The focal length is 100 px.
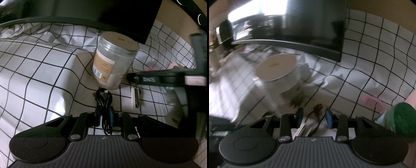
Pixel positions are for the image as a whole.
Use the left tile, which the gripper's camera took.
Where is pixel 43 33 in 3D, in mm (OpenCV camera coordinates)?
(-197, -170, 229)

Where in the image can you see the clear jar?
[113, 60]

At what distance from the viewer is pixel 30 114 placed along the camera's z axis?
11.5cm

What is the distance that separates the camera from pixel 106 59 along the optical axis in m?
0.155

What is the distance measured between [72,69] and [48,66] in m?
0.044

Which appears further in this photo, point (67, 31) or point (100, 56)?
point (67, 31)

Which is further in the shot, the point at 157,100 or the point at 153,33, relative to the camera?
the point at 153,33

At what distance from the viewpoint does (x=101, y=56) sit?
0.524 ft

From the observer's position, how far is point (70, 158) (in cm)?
4.0

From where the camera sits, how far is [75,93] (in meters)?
0.168

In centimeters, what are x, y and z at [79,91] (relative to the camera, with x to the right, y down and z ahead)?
(-4.7, 1.0, 17.7)

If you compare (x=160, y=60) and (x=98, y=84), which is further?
(x=160, y=60)

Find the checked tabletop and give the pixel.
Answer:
(38,72)

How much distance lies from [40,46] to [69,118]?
178 mm

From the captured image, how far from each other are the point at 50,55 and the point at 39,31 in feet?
0.591

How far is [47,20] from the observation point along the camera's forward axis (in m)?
0.179

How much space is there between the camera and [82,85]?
188mm

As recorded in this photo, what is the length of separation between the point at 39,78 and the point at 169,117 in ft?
1.006

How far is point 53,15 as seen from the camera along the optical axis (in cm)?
17.0
